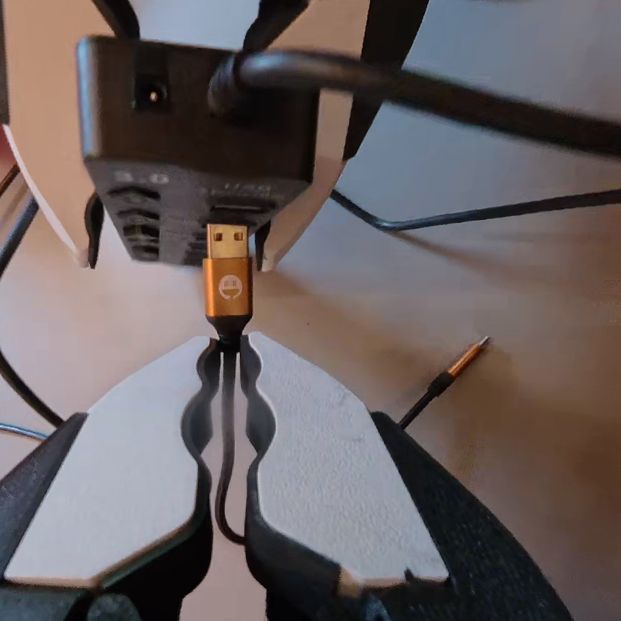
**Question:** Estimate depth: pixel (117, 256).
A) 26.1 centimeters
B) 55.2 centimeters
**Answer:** A

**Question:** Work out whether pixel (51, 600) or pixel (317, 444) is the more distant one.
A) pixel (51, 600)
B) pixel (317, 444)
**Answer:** B

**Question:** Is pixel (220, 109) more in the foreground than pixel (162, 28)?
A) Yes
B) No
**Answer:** A

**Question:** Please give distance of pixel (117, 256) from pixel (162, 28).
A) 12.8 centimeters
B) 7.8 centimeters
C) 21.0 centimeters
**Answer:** A

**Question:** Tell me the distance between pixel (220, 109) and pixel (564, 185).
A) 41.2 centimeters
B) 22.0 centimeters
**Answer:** B

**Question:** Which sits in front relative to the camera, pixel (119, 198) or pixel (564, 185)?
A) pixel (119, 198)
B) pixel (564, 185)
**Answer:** A

